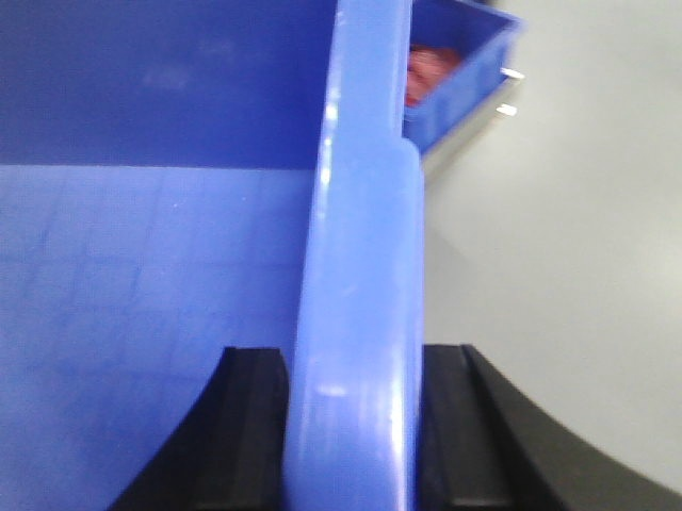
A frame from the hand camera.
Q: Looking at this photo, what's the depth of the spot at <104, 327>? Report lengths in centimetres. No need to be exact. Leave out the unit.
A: 27
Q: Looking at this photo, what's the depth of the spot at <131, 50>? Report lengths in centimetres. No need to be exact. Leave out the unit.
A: 24
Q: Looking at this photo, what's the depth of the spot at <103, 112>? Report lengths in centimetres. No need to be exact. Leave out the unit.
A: 27
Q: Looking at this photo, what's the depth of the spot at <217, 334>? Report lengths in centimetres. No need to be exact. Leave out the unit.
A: 26
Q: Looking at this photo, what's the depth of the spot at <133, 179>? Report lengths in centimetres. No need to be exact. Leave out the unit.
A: 30
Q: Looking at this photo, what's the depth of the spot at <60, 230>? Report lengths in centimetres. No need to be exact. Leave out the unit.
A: 30
